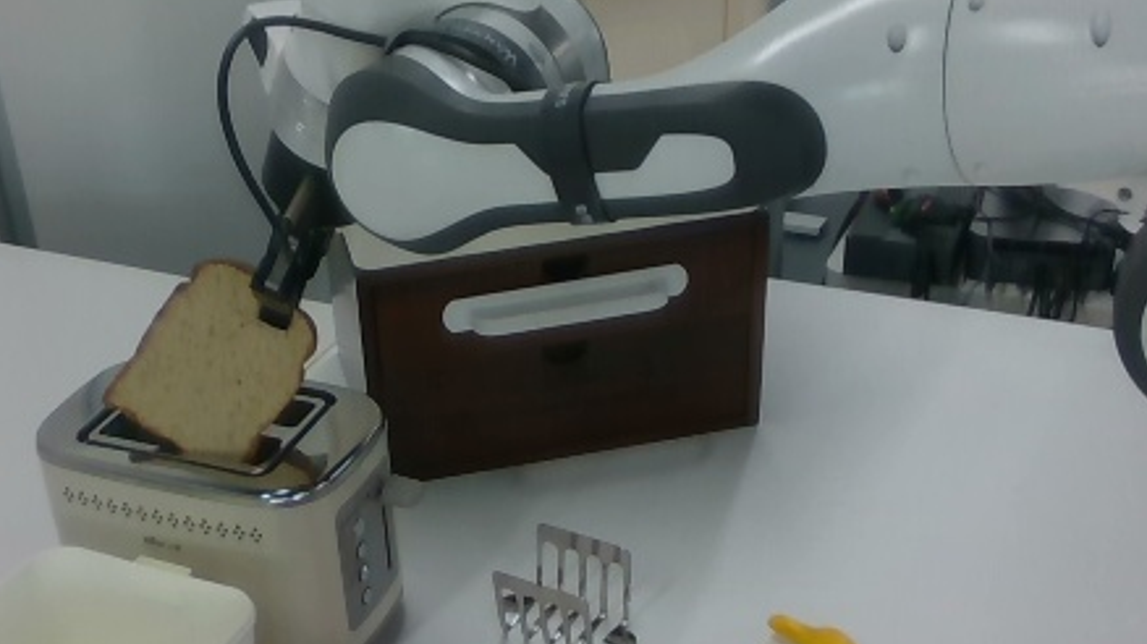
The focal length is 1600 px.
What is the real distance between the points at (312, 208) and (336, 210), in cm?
1.4
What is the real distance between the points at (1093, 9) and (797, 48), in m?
0.119
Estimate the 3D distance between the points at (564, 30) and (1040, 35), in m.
0.262
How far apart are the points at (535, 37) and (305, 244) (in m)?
0.232
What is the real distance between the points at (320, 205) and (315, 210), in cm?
0.6
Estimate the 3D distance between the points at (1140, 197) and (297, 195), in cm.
47.8
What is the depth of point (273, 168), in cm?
97.5
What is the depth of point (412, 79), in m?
0.779
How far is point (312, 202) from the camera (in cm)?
97.1
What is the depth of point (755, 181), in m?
0.714
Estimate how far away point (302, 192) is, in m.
0.968
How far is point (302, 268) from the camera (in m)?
1.045
